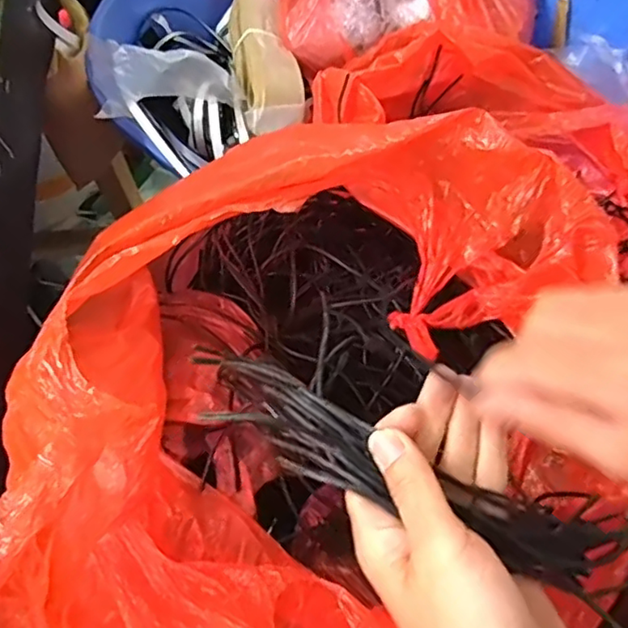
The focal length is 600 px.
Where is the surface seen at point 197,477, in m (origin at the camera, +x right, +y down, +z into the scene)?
(-0.065, 0.090, 0.336)

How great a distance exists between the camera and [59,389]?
0.25 m

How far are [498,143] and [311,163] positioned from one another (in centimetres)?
12.8

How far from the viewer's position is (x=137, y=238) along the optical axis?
1.112 ft

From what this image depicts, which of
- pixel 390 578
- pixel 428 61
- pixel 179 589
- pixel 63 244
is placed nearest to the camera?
pixel 390 578

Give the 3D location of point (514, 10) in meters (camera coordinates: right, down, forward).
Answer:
(0.216, -0.330, 0.642)

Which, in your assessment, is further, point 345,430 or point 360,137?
point 360,137

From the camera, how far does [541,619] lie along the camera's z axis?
239mm

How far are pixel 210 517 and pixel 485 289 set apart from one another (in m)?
0.24

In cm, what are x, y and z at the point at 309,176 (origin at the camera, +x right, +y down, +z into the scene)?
(-0.3, -8.5, 36.7)

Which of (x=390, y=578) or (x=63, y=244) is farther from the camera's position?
(x=63, y=244)

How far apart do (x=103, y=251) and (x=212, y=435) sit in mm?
123

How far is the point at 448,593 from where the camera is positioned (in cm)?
21.6

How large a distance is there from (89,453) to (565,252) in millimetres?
307

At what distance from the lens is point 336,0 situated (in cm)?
59.1

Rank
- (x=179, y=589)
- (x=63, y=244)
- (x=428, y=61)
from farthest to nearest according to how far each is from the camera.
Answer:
1. (x=63, y=244)
2. (x=428, y=61)
3. (x=179, y=589)

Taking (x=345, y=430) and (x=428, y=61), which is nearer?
(x=345, y=430)

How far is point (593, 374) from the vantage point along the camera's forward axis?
0.23 metres

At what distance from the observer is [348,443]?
0.908 feet

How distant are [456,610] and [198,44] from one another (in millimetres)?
572

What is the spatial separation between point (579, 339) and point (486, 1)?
52.5cm

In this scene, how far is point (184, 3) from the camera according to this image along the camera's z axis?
0.58 metres

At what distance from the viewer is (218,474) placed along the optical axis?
13.38 inches
